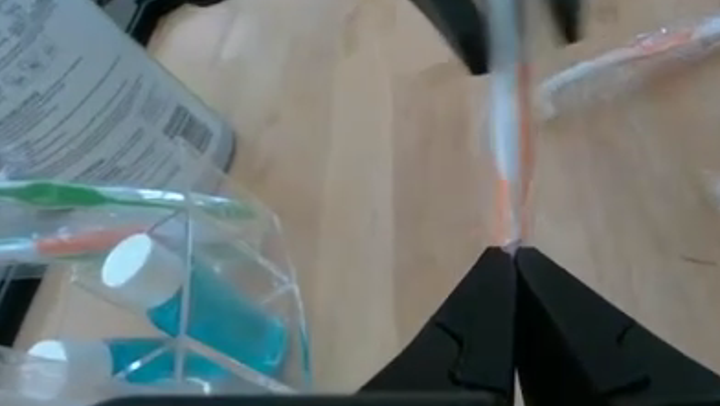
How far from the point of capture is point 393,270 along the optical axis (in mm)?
289

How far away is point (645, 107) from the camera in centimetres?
25.5

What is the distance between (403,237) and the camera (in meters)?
0.298

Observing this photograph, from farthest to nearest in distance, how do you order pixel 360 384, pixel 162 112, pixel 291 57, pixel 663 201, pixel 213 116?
pixel 291 57, pixel 213 116, pixel 162 112, pixel 360 384, pixel 663 201

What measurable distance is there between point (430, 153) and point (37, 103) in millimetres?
210

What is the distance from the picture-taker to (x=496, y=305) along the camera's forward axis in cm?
7.9

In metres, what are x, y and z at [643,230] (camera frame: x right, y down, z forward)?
(0.113, 0.011, 0.225)

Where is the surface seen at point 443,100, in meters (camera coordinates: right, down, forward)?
(0.048, -0.059, 0.337)

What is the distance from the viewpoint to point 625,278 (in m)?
0.220

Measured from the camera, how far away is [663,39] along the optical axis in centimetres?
26.4

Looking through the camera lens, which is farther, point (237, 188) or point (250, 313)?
point (237, 188)

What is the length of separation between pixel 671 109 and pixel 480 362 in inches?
9.01

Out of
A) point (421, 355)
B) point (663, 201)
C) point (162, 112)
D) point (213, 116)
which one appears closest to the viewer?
point (421, 355)

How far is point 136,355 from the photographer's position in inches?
9.46

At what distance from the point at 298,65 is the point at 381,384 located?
0.409 meters

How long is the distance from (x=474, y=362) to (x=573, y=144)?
226mm

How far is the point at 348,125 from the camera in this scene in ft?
1.228

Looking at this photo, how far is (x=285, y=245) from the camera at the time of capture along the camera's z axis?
34.4cm

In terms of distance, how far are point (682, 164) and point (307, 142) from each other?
0.756 ft

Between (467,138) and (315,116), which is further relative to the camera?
(315,116)

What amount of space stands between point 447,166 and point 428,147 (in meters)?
0.021

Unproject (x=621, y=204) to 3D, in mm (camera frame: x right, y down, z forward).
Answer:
(109, 1, 236)

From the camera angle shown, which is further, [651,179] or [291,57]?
[291,57]
